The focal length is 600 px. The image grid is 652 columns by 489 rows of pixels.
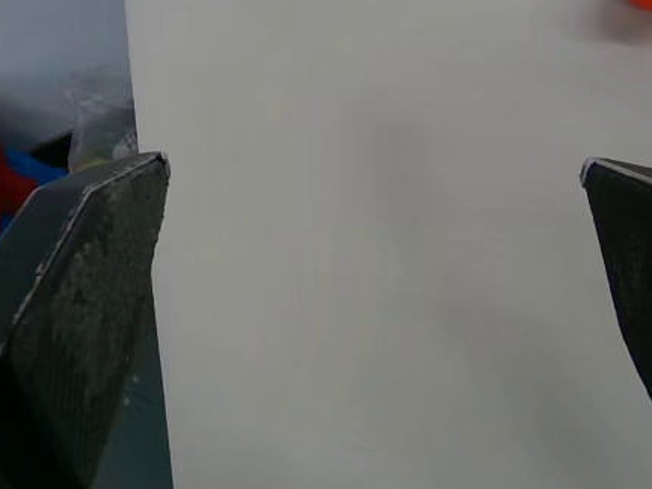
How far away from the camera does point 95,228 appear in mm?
72

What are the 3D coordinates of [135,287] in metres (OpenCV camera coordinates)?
(-0.026, 0.006, 0.085)

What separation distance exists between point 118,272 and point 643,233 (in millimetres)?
71

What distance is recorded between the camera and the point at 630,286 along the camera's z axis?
0.084 m

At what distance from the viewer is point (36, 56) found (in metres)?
0.801

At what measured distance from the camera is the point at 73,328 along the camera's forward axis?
0.067m

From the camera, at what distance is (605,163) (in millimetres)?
94

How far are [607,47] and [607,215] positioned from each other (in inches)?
3.89

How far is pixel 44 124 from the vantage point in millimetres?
871

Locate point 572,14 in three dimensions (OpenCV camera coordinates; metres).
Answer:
(0.076, -0.071, 0.175)

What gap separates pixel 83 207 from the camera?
0.071 m

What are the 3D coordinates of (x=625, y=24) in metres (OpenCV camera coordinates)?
(0.088, -0.065, 0.165)

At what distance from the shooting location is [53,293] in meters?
0.063

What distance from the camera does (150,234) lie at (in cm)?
9.3
